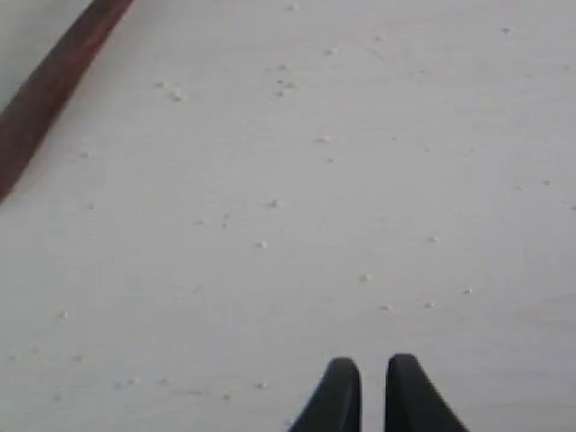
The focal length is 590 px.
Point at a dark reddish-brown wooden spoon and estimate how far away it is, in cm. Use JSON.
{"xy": [18, 131], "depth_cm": 19.7}
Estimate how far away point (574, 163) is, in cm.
21.1
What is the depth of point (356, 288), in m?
0.20
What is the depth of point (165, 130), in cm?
20.2
